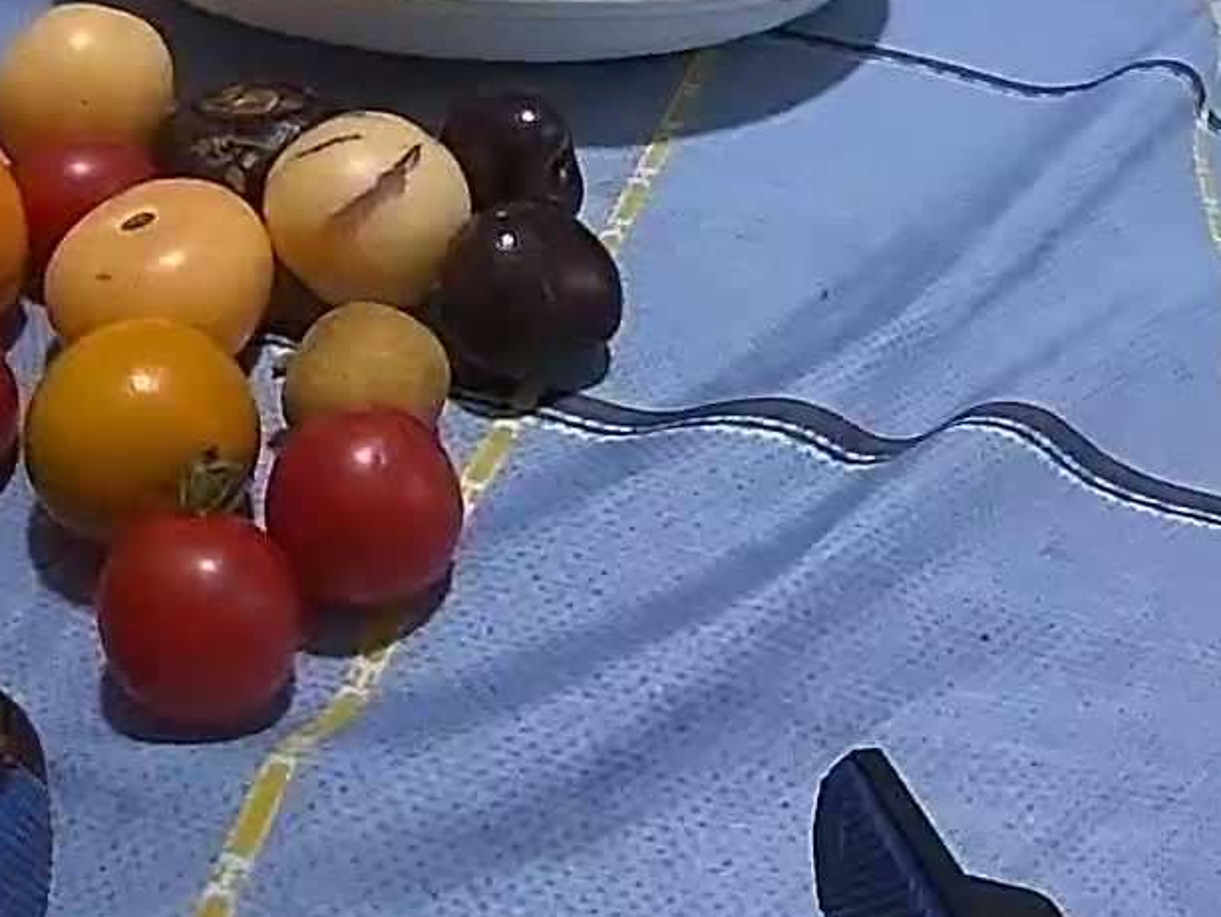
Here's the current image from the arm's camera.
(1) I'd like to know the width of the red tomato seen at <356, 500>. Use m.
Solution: 0.029 meters
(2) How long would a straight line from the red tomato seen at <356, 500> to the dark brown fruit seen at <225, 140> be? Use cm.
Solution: 10.5 centimeters
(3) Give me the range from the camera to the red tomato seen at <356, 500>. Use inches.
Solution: 6.9 inches
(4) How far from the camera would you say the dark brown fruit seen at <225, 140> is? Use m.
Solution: 0.246 meters
